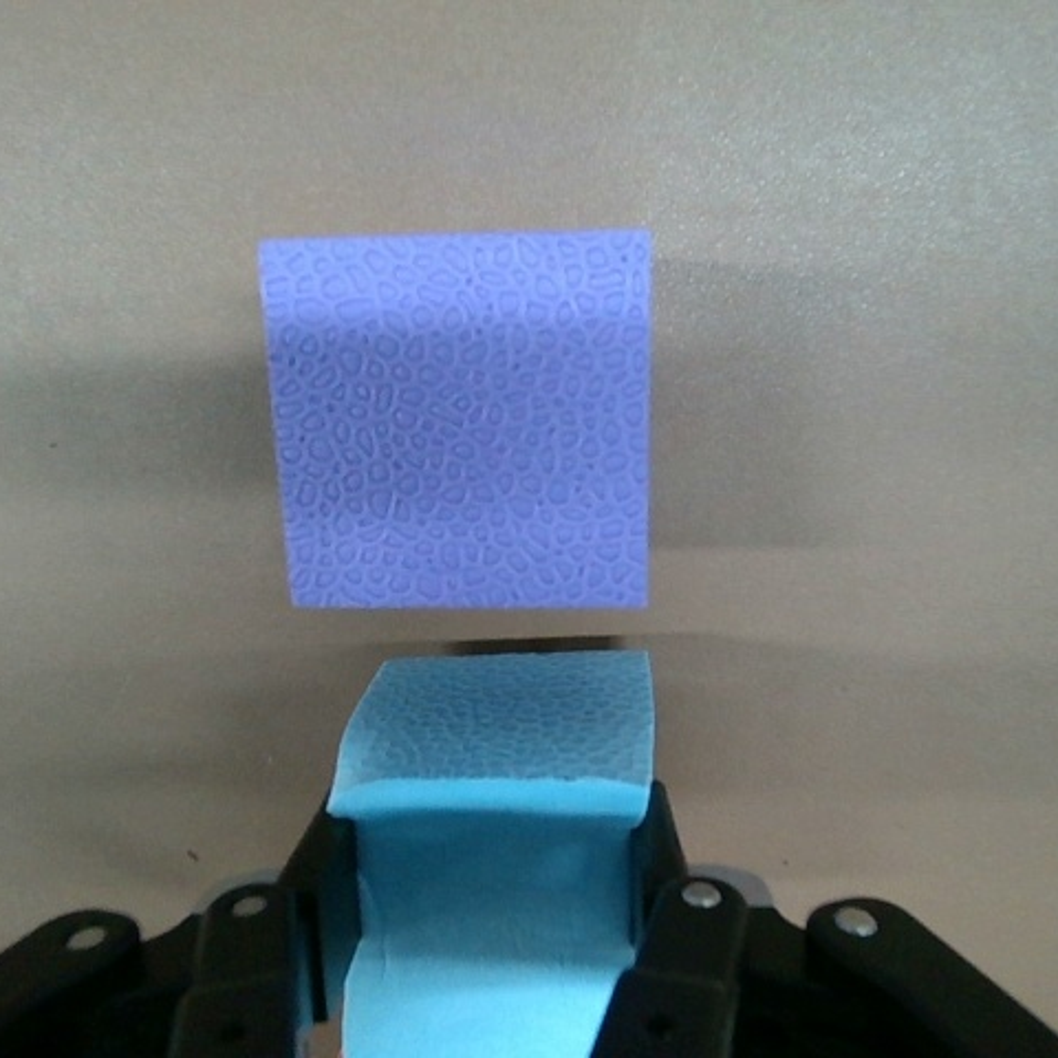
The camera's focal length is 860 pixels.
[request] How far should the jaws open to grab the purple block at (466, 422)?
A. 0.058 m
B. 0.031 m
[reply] A
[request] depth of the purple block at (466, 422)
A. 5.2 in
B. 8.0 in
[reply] A
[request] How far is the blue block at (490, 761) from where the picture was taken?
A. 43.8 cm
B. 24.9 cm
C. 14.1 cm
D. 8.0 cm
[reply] C
